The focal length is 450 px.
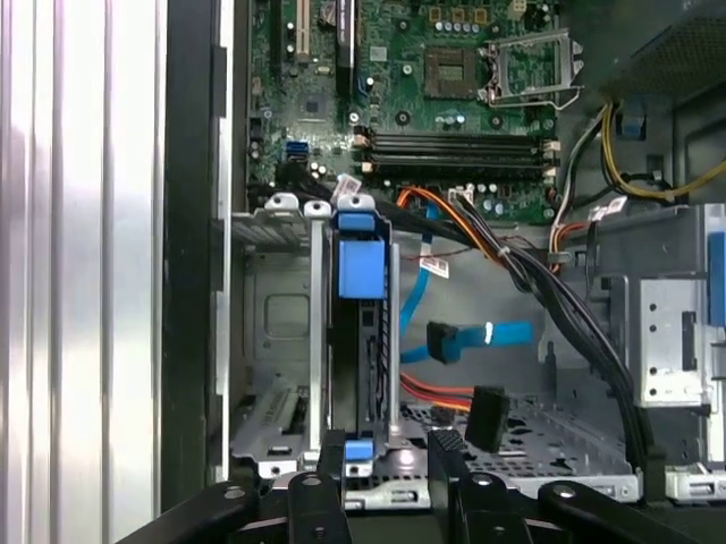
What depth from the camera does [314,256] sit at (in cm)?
21.1

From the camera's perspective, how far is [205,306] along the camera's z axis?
18.9 cm

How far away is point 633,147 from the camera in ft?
1.23

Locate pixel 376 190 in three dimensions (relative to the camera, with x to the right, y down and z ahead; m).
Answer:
(0.012, -0.067, 0.351)

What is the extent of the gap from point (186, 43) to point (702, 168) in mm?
378

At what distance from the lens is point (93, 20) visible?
0.36 metres

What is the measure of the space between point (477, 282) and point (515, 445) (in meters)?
0.14

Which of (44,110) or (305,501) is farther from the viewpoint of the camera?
(44,110)

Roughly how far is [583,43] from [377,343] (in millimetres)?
286

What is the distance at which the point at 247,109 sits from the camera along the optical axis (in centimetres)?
34.5

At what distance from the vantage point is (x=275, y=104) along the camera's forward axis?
0.35m

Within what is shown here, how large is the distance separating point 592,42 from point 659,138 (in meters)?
0.11

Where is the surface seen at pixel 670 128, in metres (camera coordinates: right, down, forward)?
(0.263, -0.126, 0.377)

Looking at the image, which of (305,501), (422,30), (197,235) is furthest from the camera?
(422,30)

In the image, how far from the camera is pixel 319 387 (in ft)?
0.69

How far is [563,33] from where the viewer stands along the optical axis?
33.9cm

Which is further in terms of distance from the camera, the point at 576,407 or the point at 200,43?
the point at 576,407

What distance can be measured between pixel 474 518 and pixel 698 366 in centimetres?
18.4

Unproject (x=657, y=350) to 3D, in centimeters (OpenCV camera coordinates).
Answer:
(14.1, 3.5, 21.2)

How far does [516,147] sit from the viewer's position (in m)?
0.35

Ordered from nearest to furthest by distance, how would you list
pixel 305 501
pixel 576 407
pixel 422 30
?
pixel 305 501 → pixel 576 407 → pixel 422 30

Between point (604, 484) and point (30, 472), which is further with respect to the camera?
point (30, 472)
